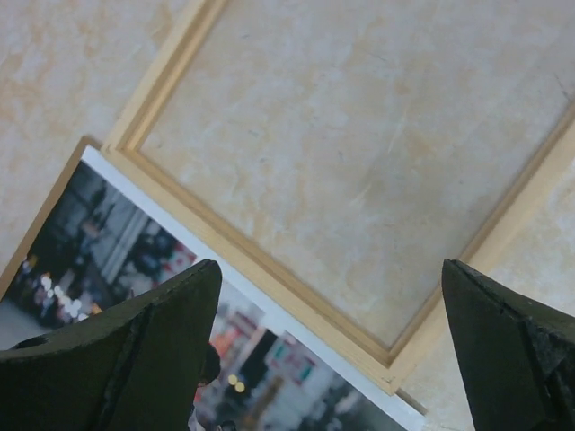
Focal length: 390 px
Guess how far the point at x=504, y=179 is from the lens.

10.7 inches

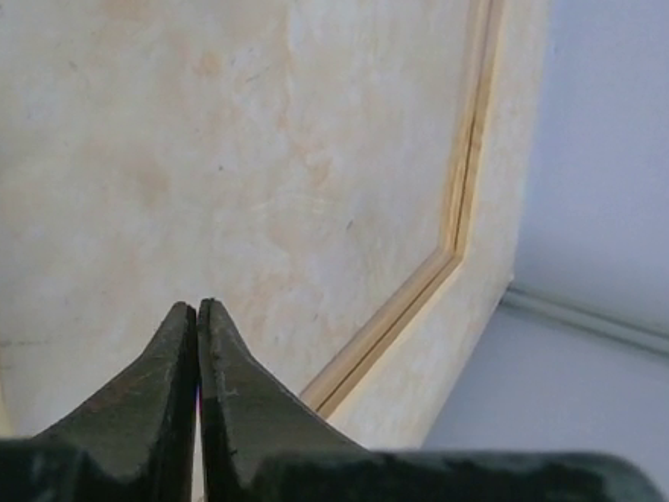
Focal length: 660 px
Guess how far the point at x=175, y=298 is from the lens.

10.1 inches

